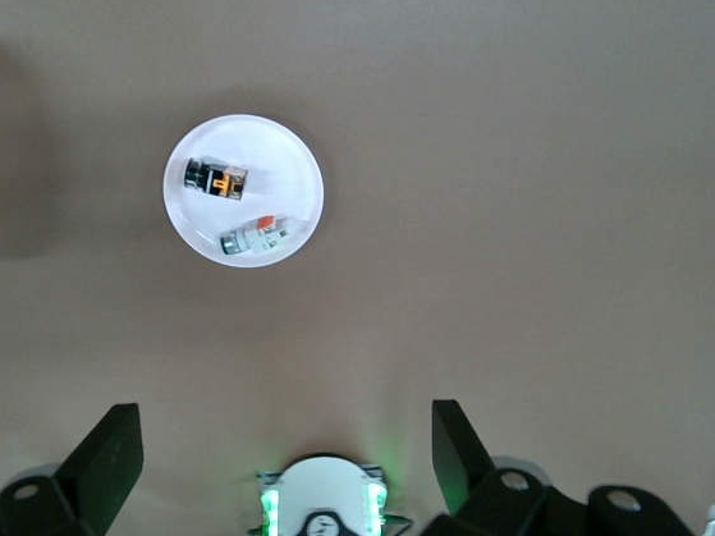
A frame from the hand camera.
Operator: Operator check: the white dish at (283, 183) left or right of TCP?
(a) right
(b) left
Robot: b
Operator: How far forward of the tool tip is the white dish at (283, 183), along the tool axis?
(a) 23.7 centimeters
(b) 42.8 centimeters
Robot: b
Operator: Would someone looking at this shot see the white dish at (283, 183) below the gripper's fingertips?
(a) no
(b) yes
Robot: a
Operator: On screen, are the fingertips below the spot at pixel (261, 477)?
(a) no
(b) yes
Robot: a
